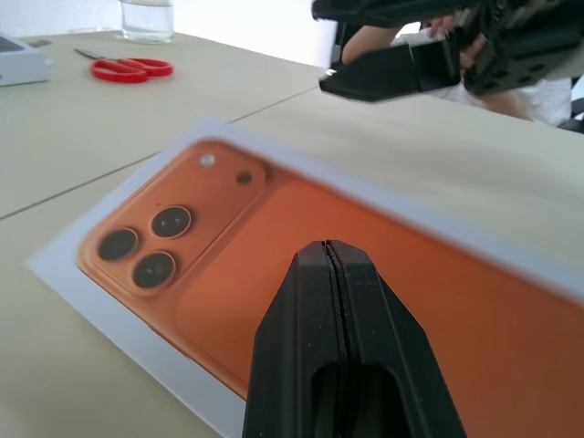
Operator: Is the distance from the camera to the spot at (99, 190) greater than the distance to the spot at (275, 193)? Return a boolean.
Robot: True
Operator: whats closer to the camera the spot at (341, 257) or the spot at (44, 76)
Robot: spot at (341, 257)
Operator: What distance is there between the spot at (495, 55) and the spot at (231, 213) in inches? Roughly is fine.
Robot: 5
